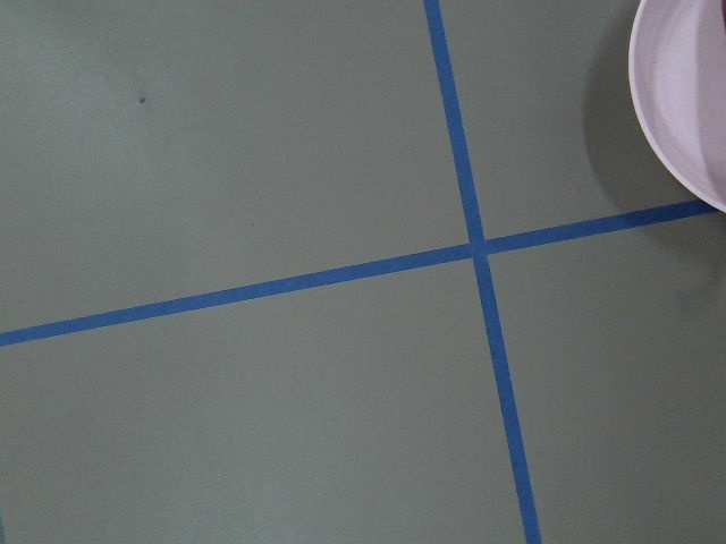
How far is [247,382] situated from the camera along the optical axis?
1.246 feet

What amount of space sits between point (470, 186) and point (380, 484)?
0.705 feet

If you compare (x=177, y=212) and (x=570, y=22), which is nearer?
(x=570, y=22)

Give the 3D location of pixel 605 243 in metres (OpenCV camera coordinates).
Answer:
(0.157, -0.020, 0.341)

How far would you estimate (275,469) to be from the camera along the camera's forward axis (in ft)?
1.242

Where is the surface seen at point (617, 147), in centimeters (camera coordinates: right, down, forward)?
(16.3, -8.1, 33.8)

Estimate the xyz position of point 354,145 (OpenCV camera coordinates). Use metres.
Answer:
(-0.006, -0.089, 0.364)

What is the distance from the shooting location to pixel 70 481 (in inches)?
15.85

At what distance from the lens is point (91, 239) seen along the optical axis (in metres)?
0.394

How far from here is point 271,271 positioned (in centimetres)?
37.5

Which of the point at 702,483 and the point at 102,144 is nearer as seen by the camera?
the point at 702,483

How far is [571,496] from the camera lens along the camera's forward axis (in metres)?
0.349

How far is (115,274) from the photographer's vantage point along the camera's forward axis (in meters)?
0.392

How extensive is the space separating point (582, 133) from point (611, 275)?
9.5 centimetres

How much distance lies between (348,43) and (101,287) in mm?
253

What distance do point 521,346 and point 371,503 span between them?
5.97 inches

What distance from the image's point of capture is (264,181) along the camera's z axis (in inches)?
14.71

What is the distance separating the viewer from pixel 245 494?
38.3 cm

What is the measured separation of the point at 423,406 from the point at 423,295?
7.7cm

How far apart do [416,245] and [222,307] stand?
146 millimetres

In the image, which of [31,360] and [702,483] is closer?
[702,483]
